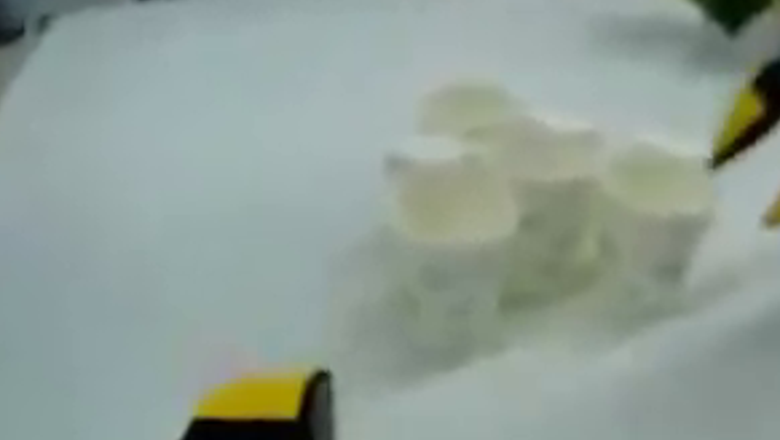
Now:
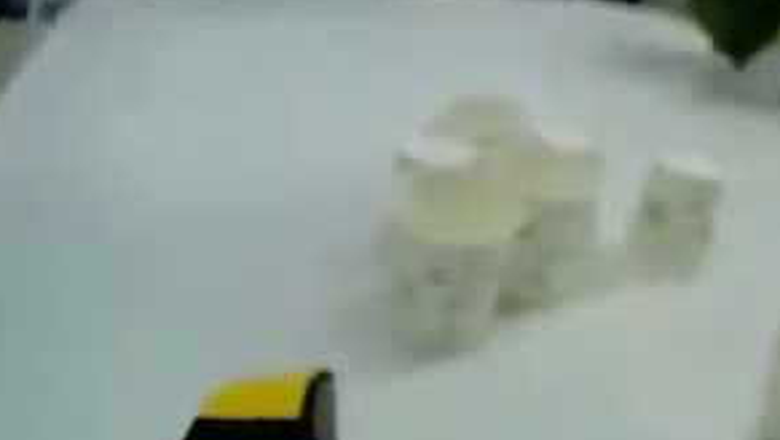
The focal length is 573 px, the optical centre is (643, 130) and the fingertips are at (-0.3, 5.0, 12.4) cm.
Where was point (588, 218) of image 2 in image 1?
[590, 200]
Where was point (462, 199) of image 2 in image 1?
[456, 198]
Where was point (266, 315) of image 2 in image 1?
[264, 330]
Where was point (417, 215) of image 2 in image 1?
[411, 218]
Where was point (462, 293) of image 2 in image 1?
[465, 296]
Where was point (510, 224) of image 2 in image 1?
[507, 219]
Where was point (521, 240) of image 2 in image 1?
[524, 230]
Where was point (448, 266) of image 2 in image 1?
[448, 269]
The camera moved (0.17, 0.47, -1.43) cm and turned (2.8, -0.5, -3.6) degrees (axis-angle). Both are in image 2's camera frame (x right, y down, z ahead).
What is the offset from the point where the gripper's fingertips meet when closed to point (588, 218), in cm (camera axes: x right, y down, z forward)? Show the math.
In image 1: (590, 200)
Lens distortion: small
Corrected for the turn = (590, 200) rotated by (-2.8, 0.5, 3.6) degrees = (589, 225)
Parallax in y = 225 - 218 = 7 px, too small to triangulate
Depth: about 33.8 cm
Right of the camera = (x - centre x) * depth / focal length = (588 - 643) * 33.8 / 573 = -3.2 cm
Down from the camera = (y - centre y) * depth / focal length = (218 - 130) * 33.8 / 573 = 5.2 cm
Offset = (right, down, depth) - fingertips = (-3.2, 5.2, 33.8) - (-0.3, 5.0, 12.4) = (-2.9, 0.2, 21.4) cm
Would the fingertips close on that exact spot? no
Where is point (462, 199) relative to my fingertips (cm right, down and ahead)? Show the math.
In image 1: (456, 198)
Lens distortion: too large to triangulate
Depth: about 29.1 cm
Right of the camera: about -9.6 cm
Down from the camera: about 3.7 cm
Offset = (right, down, depth) - fingertips = (-9.6, 3.7, 29.1) - (-0.3, 5.0, 12.4) = (-9.3, -1.3, 16.7) cm
Would the fingertips close on that exact spot? no
